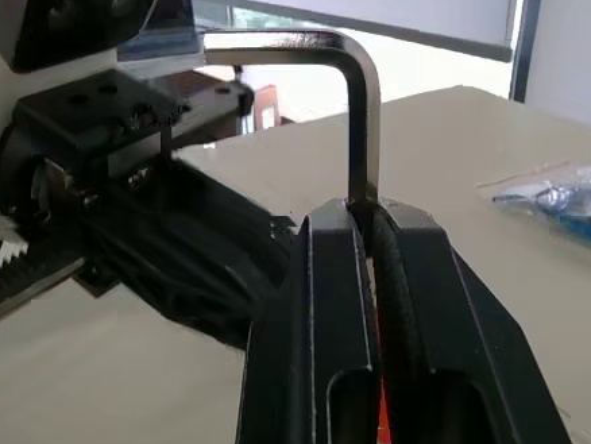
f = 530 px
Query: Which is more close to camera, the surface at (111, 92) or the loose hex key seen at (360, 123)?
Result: the loose hex key seen at (360, 123)
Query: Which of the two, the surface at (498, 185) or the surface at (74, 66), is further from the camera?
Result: the surface at (498, 185)
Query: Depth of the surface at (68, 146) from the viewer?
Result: 0.130 meters
